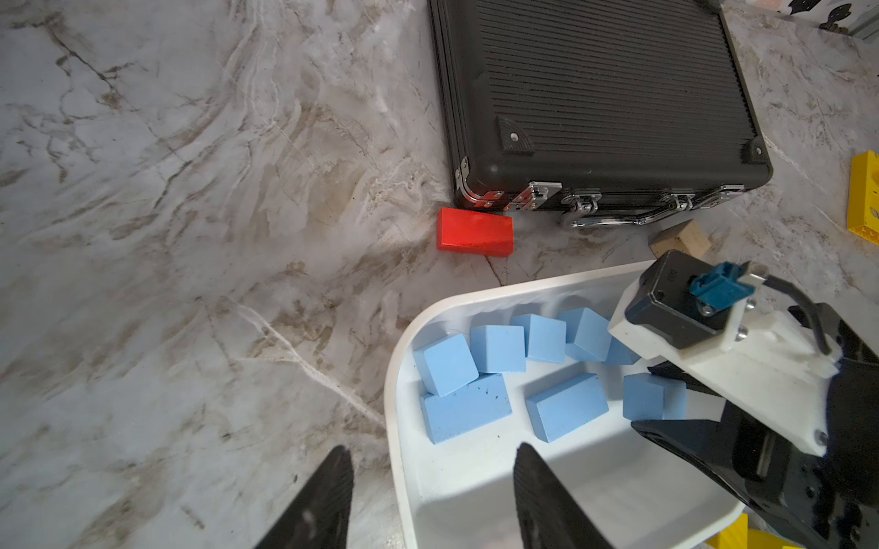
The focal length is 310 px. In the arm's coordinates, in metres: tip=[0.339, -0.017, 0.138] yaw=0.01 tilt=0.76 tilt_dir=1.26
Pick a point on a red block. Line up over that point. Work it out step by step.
Red block: pixel (475, 233)
Where the gripper would land: (383, 406)
Offset right in the image ≈ 0.064 m
Offset up in the image ≈ 0.117 m
Image right, in the arm's axes = (cos(yaw), sin(yaw)) = (cos(0.01), sin(0.01)) = (1.000, 0.010)
Image up, in the arm's axes = (-sin(yaw), cos(yaw)) = (-0.010, 1.000)
Move = offset right · image right + offset up · image up = 0.064 · (1.000, 0.010) + 0.117 · (-0.010, 1.000) = (0.063, 0.118) m
Target = tip + move = (0.339, -0.017) + (0.063, 0.118) = (0.402, 0.101) m
Distance to move = √(0.063² + 0.118²) = 0.134 m
Lined up before moving (within 0.02 m)? 0.134 ≥ 0.02, so no
